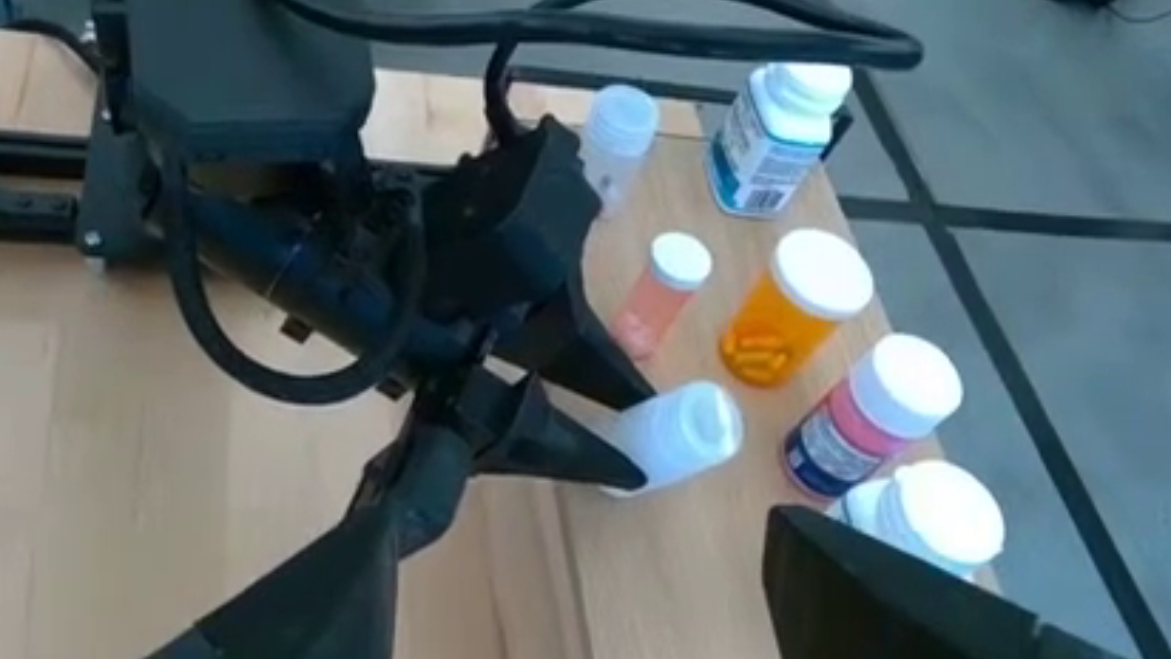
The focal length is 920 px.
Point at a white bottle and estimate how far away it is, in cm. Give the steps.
Location: (768, 146)
Opposite edges: (730, 109), (819, 158)
Size in pixels = √((819 - 730)² + (158 - 109)²) = 102 px
Physical size ≈ 5.2 cm
Distance = focal length × physical size / size in pixels = 920 × 5.2 / 102 = 46.9 cm
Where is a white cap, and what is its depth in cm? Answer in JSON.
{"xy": [819, 268], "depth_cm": 38.8}
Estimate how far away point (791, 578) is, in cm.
9.7
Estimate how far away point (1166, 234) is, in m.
2.233
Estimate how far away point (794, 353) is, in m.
0.413
